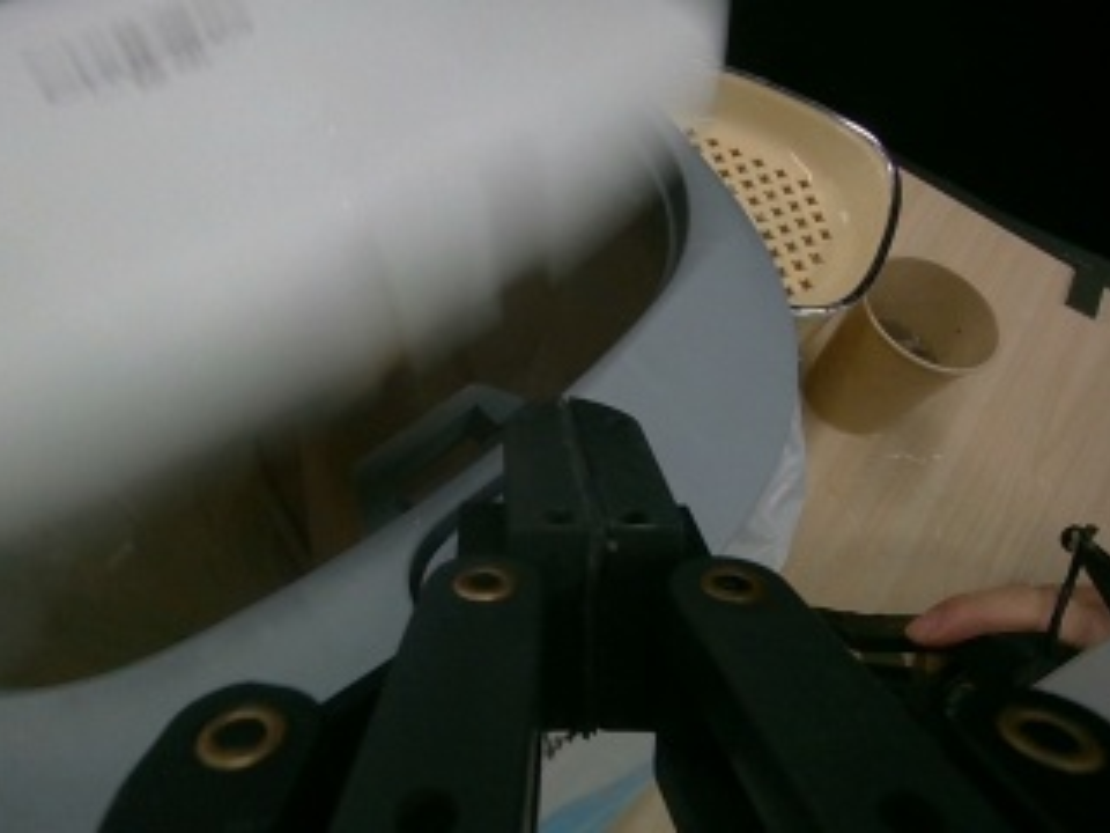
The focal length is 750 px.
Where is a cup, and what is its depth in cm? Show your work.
Position in the image: (927, 338)
Opposite edges: (840, 427), (963, 282)
Size in pixels = √((963 − 840)² + (427 − 282)²) = 190 px
Actual size ≈ 9.7 cm
Depth = focal length × actual size ÷ size in pixels = 750 × 9.7 ÷ 190 = 38.3 cm
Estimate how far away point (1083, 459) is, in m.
0.439
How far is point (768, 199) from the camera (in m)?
0.366
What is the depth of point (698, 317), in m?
0.130
